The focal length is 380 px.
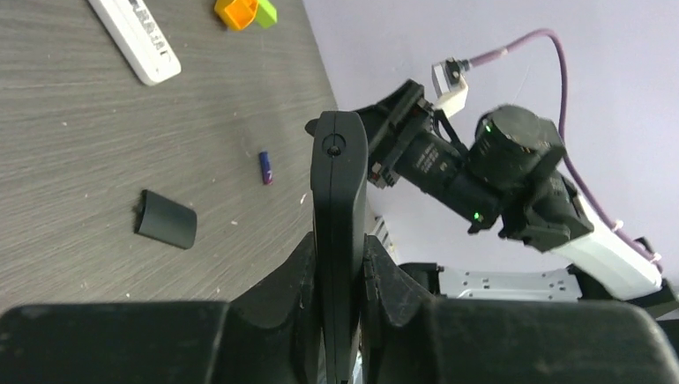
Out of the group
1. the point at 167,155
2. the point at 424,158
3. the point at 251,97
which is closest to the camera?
the point at 167,155

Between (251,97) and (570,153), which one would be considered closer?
(251,97)

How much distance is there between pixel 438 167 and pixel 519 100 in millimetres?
465

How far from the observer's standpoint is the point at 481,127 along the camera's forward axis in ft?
1.125

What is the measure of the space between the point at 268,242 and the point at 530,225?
28.8 centimetres

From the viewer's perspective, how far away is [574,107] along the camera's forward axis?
71.5 cm

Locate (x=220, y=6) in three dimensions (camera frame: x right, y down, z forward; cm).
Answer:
(-14.3, -22.4, 45.9)

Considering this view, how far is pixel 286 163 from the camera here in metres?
0.547

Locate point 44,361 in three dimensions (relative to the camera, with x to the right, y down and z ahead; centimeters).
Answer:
(-2.4, 1.4, 3.2)

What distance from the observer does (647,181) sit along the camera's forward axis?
2.362ft

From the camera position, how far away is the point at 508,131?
0.318m

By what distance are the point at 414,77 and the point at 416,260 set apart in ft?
1.355

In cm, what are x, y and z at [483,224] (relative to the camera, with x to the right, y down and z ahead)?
(14.2, 3.2, 37.2)

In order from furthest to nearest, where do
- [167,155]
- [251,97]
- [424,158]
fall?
1. [251,97]
2. [424,158]
3. [167,155]

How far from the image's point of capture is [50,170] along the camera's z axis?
25.5 cm

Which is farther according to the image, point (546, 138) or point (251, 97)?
point (251, 97)

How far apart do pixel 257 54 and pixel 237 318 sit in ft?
1.837

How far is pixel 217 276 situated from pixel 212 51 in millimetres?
262

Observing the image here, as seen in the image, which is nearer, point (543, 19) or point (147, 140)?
point (147, 140)

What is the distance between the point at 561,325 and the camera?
0.108ft

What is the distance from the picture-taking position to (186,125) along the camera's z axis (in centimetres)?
38.2

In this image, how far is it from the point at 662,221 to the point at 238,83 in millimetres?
830

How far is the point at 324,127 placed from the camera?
9.6 cm
